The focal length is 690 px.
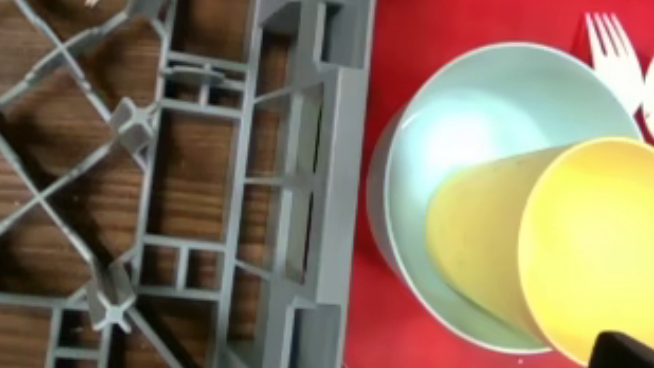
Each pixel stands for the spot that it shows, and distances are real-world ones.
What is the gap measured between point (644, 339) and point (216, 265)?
152mm

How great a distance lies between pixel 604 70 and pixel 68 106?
0.24 meters

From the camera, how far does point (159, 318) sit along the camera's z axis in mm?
266

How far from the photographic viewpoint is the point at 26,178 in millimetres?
234

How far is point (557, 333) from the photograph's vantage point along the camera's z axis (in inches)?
9.36

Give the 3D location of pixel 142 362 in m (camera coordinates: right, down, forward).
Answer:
(-0.071, 0.068, 0.262)

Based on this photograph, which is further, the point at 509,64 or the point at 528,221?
the point at 509,64

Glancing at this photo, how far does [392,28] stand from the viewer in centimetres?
30.7

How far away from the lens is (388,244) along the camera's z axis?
0.900 ft

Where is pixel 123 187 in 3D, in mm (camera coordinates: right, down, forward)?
(-80, 1, 265)

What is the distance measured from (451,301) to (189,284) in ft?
0.35

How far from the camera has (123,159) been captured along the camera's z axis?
264 millimetres

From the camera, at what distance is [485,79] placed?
295 millimetres

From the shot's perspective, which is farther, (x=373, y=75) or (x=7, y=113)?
(x=373, y=75)

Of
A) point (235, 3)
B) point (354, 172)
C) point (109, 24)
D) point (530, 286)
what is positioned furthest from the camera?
point (235, 3)

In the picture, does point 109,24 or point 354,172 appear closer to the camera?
point 354,172

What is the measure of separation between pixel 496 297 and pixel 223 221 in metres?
0.11

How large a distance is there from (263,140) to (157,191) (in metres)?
0.05

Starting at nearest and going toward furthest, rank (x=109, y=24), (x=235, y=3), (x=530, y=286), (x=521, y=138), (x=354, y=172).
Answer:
(x=354, y=172) → (x=530, y=286) → (x=109, y=24) → (x=235, y=3) → (x=521, y=138)

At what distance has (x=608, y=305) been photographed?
0.26 meters

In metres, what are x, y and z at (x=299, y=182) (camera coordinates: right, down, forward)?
(-0.009, -0.001, 0.216)

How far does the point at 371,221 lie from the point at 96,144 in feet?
0.38

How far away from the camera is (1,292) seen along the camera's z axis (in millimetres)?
245
